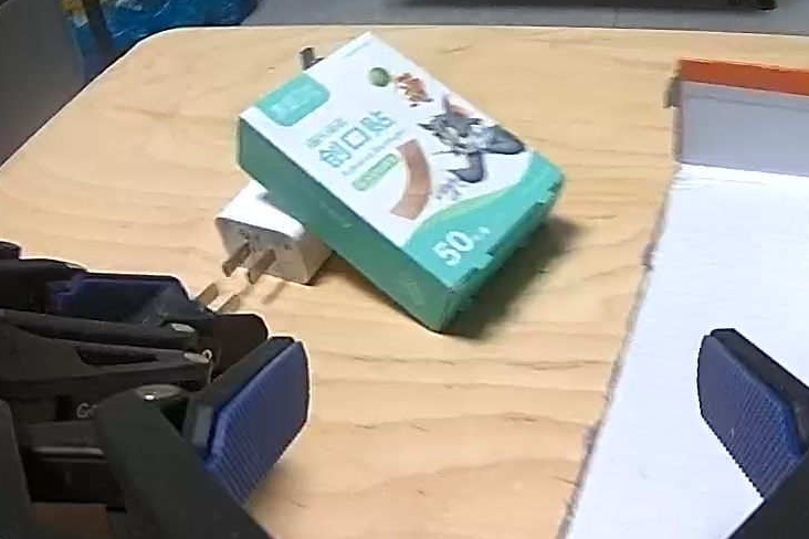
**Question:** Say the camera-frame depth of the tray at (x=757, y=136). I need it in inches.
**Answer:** I'd estimate 12.1 in.

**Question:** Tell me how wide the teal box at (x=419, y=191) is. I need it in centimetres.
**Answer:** It measures about 9.9 cm.

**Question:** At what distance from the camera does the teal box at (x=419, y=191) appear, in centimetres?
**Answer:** 27.0 cm, roughly.

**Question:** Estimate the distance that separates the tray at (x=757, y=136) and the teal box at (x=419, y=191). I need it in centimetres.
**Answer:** Best guess: 13.3 cm.

